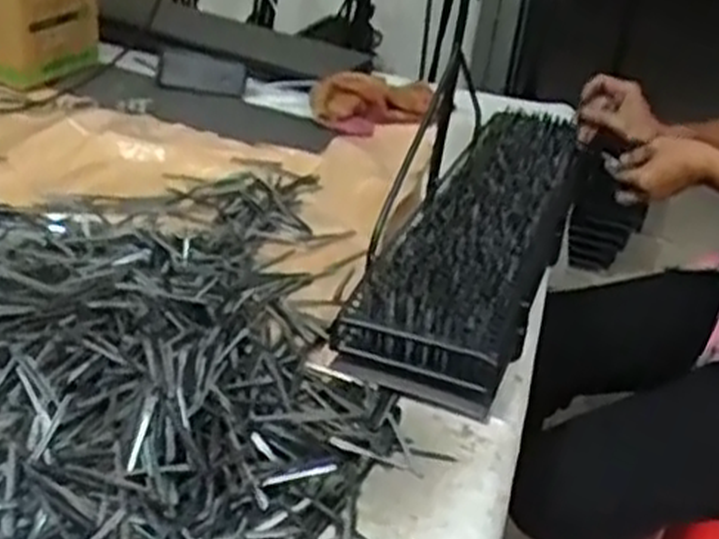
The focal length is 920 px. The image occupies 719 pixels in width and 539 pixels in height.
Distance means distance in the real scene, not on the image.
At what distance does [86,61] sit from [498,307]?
850 mm

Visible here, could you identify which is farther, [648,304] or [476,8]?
[476,8]

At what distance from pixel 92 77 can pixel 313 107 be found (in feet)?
1.14

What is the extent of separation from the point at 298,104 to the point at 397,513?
0.86m

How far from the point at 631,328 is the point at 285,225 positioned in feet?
1.62

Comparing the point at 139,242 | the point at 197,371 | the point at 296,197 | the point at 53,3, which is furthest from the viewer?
the point at 53,3

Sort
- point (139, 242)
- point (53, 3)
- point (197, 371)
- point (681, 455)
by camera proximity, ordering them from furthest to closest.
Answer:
1. point (53, 3)
2. point (681, 455)
3. point (139, 242)
4. point (197, 371)

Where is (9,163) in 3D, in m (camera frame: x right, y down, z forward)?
(-0.413, -0.125, 1.092)

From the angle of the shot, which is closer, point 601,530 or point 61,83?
point 601,530

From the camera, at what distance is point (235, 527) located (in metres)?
0.62

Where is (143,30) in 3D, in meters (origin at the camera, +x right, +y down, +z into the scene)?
(-0.324, -0.360, 1.386)

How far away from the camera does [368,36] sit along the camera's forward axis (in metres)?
2.00

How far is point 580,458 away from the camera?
1.02 meters

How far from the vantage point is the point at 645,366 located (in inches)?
49.21

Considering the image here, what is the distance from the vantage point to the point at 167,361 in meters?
0.72

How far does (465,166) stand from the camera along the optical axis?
3.386 ft

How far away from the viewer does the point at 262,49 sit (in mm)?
1623

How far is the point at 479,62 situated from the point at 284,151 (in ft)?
3.50

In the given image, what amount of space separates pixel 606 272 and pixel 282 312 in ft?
5.73

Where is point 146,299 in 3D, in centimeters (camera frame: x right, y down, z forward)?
(-18.5, 2.6, 80.4)

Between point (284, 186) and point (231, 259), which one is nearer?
point (231, 259)

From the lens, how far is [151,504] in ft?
2.00

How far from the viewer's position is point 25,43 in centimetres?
128.1
